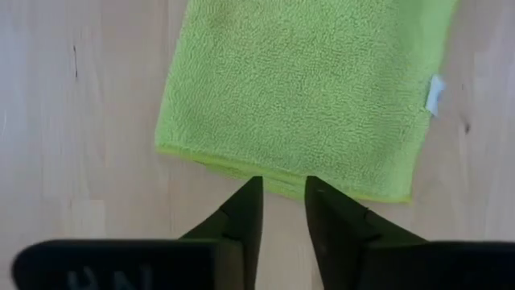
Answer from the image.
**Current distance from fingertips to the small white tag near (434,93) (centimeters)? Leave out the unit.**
11.8

